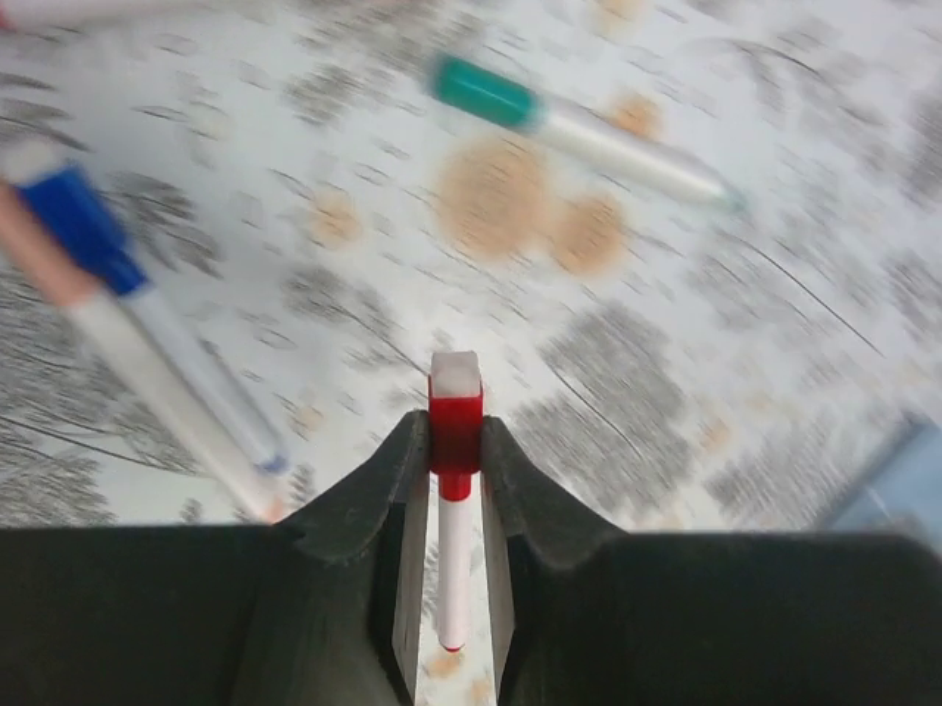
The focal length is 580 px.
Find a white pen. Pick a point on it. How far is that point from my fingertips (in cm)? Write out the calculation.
Where the fingertips would meet: at (454, 428), depth: about 14.9 cm
White pen: at (554, 121), depth: about 17.1 cm
Ahead = object depth - fingertip depth = 17.1 - 14.9 = 2.2 cm
Right of the fingertips: about 3.0 cm
Down from the fingertips: about -8.9 cm
Total distance = sqrt(ahead^2 + right^2 + down^2) = sqrt(2.2^2 + 3.0^2 + (-8.9)^2) = 9.6 cm
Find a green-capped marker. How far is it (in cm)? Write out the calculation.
Location: (462, 84)
Edge pixels: (431, 72), (534, 115)
Span in pixels = sqrt((534 - 431)^2 + (115 - 72)^2) = 112 px
True span: about 3.1 cm
Distance = focal length * true span / span in pixels = 580 * 3.1 / 112 = 16.1 cm
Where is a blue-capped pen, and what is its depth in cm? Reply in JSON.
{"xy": [61, 194], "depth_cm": 13.2}
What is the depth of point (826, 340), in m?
0.266
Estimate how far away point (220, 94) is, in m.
0.138
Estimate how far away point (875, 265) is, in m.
0.255
